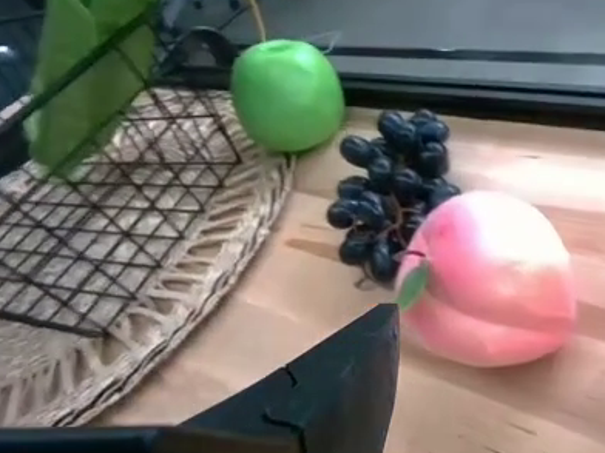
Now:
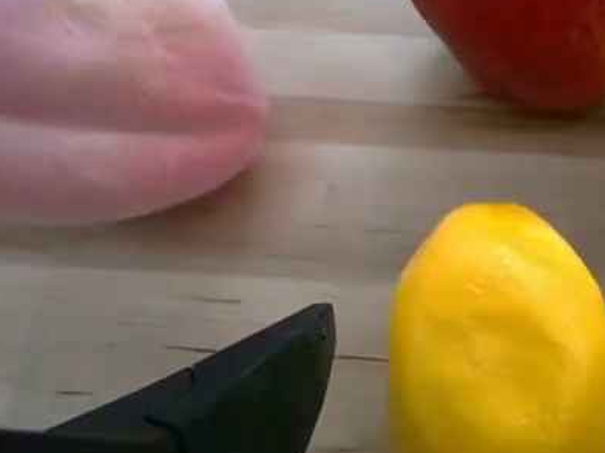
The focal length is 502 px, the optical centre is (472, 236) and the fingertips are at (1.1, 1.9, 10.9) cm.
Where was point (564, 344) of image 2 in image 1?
out of view
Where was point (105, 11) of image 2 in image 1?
[521, 273]
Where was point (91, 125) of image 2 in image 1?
[499, 323]
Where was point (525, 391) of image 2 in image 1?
out of view
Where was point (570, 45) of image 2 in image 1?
out of view
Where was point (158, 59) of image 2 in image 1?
[534, 295]
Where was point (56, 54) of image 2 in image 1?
[498, 291]
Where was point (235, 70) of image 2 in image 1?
[565, 301]
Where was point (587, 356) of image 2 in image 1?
out of view
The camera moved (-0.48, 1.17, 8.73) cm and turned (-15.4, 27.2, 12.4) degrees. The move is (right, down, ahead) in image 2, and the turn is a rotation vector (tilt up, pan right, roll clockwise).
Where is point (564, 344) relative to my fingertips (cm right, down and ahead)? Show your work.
Match in image 1: out of view, so can't triangulate
Depth ≈ 9.1 cm
Right of the camera = (x - centre x) · depth / focal length = (564 - 472) · 9.1 / 502 = 1.7 cm
Down from the camera = (y - centre y) · depth / focal length = (344 - 236) · 9.1 / 502 = 2.0 cm
Offset = (right, down, depth) - fingertips = (1.7, 2.0, 9.1) - (1.1, 1.9, 10.9) = (0.6, 0.1, -1.8) cm
Would closing now pinch that exact spot? yes
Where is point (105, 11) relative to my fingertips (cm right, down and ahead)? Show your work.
Match in image 1: (521, 273)
Lens distortion: small
Corrected for the turn = (521, 273) rotated by (15.4, -27.2, -12.4) degrees = (264, 148)
Disparity in x = 264 - 105 = 159 px
Pixels from centre = 264 - 472 = -208 px
Depth = (focal length · move right - pixels from centre · move ahead) / disparity = (502 · (-0.48) - (-208) · 8.73) / 159 = (-240.96 - (-1815.84)) / 159 = 1574.88 / 159 = 9.9 cm
Right of the camera = (x - centre x) · depth / focal length = (105 - 472) · 9.9 / 502 = -7.2 cm
Down from the camera = (y - centre y) · depth / focal length = (11 - 236) · 9.9 / 502 = -4.4 cm
Offset = (right, down, depth) - fingertips = (-7.2, -4.4, 9.9) - (1.1, 1.9, 10.9) = (-8.3, -6.3, -1.0) cm
Would closing now pinch that exact spot? no
